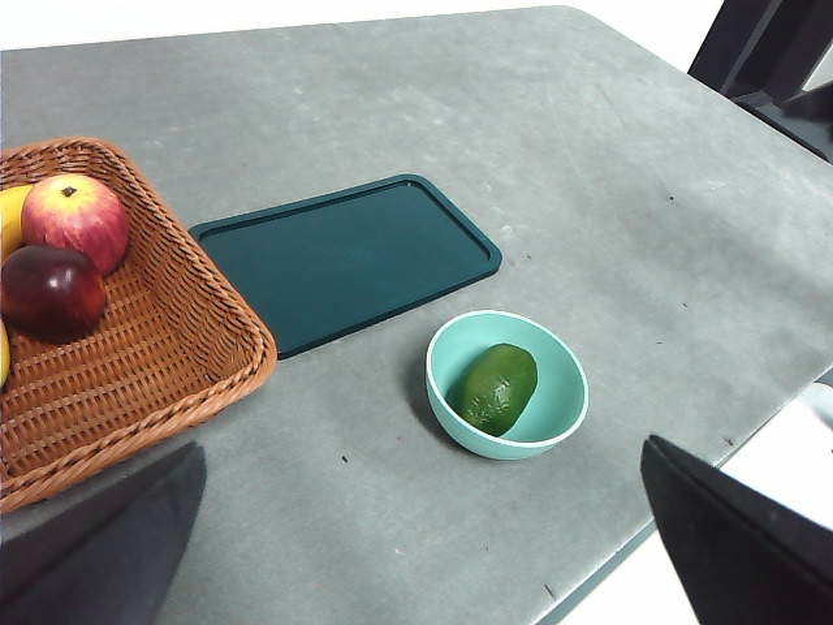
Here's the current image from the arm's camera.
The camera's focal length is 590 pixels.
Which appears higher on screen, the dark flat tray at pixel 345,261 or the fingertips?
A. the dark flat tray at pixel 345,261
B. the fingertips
A.
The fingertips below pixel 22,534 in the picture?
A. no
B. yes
A.
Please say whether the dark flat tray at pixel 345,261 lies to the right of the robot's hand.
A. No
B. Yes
A.
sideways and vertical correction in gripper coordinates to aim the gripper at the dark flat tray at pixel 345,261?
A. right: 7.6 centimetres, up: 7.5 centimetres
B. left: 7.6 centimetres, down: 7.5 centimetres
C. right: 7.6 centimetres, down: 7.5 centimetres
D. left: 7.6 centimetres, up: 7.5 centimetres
B.
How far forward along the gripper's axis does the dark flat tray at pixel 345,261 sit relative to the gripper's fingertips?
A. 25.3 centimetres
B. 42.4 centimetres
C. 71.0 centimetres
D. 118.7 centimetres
B.
